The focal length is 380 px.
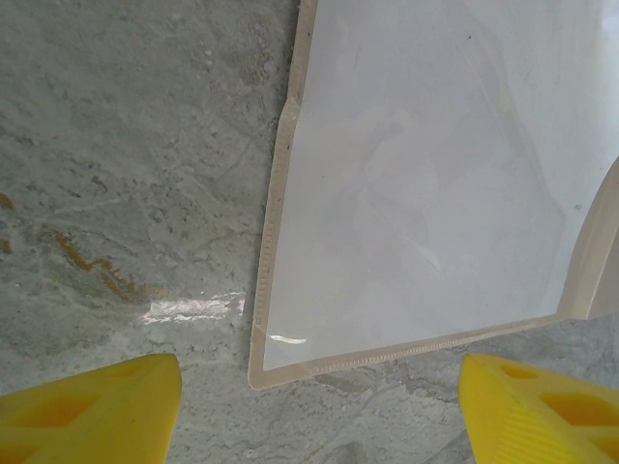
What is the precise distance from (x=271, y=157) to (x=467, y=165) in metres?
0.09

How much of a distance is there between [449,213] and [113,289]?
0.432ft

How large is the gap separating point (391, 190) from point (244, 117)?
6.3 cm

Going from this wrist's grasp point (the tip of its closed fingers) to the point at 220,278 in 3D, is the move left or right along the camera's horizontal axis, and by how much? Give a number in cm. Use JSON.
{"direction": "left", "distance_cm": 3.1}

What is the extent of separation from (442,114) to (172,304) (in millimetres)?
119

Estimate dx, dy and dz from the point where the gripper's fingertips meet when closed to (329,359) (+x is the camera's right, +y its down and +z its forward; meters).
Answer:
(0.005, 0.016, 0.059)

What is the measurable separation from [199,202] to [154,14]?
0.05 metres

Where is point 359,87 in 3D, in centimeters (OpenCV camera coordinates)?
(1.5, -4.8, 12.4)

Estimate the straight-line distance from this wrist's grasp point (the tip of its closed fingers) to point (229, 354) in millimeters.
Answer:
45

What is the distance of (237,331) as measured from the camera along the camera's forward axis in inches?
4.96

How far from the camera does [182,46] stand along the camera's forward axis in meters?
0.10

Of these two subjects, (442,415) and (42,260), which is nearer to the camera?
(42,260)

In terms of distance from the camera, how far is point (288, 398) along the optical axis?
147mm

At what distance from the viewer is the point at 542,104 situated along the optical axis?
0.18 meters

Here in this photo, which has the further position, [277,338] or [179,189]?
[277,338]

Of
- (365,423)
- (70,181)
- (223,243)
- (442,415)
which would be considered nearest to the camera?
(70,181)

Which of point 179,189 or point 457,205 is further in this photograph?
point 457,205

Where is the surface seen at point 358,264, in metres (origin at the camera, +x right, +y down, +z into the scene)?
(0.017, 0.012, 0.145)

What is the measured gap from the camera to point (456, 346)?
200mm

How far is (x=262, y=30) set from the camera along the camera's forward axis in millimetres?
104

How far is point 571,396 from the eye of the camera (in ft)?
0.23

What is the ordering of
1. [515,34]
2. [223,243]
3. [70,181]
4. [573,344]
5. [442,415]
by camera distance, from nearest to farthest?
[70,181] → [223,243] → [515,34] → [442,415] → [573,344]

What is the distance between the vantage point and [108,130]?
92 mm

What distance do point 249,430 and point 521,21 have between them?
196mm

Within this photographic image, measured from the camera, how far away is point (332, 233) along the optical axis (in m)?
0.14

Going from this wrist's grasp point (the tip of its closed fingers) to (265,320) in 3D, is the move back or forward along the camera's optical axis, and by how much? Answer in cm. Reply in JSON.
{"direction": "forward", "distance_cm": 3.8}

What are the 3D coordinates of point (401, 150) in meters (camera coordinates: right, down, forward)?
(0.033, -0.031, 0.141)
